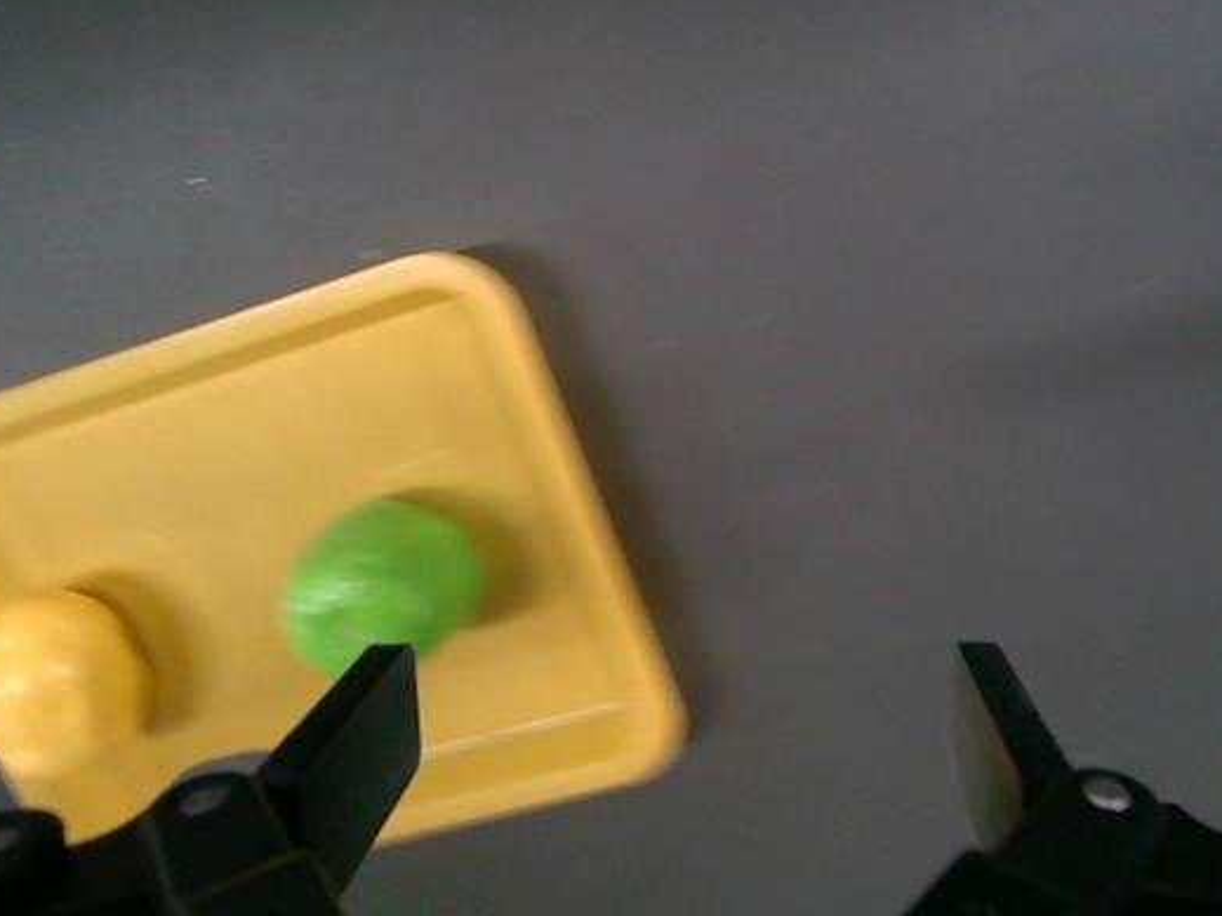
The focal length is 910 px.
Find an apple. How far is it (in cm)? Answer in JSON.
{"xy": [384, 585], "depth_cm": 35.8}
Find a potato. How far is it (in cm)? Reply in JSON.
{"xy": [55, 676], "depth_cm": 38.8}
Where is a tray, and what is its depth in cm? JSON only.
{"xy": [201, 443], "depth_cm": 41.6}
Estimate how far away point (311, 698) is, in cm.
44.4
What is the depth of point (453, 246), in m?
0.390
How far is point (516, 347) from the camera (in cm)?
37.4
